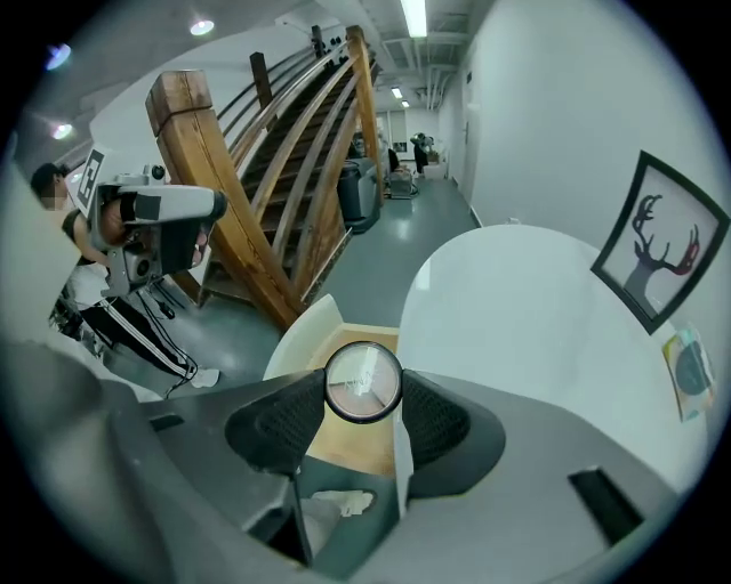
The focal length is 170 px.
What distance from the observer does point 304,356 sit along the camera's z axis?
0.264m

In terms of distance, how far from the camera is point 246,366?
0.918m

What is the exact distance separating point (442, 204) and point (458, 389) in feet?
8.864

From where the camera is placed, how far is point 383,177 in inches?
84.55

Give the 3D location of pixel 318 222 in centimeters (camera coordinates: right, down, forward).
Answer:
(-33.7, -47.8, 118.7)

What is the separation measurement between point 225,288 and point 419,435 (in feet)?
5.729

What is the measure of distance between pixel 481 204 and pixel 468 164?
3.246 ft

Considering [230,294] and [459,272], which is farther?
[230,294]

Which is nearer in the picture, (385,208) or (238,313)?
(238,313)

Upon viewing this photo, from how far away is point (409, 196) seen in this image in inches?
96.14

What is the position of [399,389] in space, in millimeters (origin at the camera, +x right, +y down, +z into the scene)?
(20, 59, 92)

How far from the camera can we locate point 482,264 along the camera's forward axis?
0.198 meters

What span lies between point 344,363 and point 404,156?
4.962 metres

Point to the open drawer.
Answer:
(342, 439)

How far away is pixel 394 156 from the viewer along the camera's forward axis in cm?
245.9

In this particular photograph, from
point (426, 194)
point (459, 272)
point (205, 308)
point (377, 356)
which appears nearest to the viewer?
point (377, 356)

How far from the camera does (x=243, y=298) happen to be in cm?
117.4

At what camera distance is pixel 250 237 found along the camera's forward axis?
53.9 centimetres
